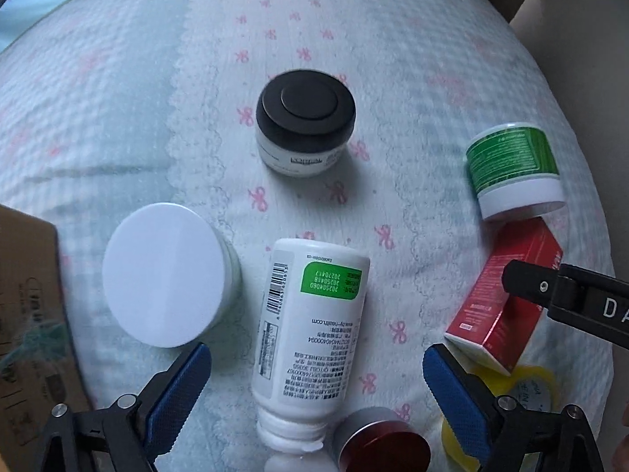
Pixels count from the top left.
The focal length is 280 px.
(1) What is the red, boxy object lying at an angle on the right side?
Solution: It is a small red carton with pale printing on it.
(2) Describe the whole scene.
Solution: Several small containers are spread out on a pale blue and white cloth with a pink bow pattern. Dark gripper fingers with blue pads reach in from the bottom edge. Part of a brown cardboard box shows at the left.
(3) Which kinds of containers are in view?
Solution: Jars, a bottle, boxes and tubs
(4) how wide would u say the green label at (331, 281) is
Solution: 13 millimeters
